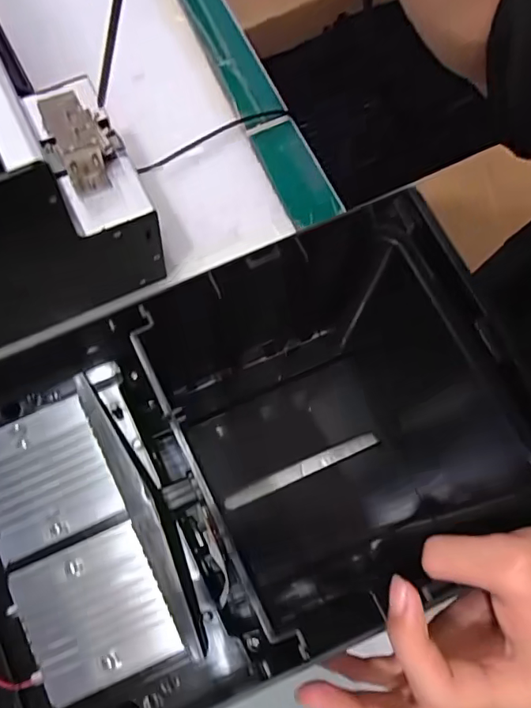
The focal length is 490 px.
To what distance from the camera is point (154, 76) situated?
0.51 meters

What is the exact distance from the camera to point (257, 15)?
3.386ft

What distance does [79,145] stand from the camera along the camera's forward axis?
347 mm

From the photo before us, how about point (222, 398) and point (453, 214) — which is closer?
point (222, 398)

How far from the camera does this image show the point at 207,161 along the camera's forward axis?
0.47 meters

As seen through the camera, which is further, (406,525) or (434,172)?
(434,172)

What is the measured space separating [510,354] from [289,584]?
0.19m

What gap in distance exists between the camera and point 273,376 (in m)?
0.38

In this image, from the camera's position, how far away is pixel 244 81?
52.1cm

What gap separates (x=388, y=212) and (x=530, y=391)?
0.402 ft

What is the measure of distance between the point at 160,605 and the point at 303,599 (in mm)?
128

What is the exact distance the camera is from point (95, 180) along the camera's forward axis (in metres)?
0.36

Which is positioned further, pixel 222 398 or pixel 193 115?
pixel 193 115

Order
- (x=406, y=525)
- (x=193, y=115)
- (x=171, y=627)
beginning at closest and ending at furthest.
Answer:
1. (x=171, y=627)
2. (x=406, y=525)
3. (x=193, y=115)

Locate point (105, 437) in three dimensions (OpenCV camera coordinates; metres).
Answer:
(-0.083, 0.045, 0.237)

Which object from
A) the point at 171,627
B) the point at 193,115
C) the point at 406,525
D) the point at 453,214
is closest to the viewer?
the point at 171,627

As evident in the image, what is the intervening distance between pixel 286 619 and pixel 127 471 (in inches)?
6.20

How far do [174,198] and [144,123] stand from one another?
0.260 ft

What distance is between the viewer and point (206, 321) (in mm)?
368

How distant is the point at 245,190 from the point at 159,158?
0.260 feet

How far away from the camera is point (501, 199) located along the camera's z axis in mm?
880

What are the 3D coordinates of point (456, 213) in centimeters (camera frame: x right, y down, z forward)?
(28.8, -19.2, 89.6)

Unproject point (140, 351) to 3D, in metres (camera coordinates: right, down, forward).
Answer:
(-0.066, 0.004, 0.251)
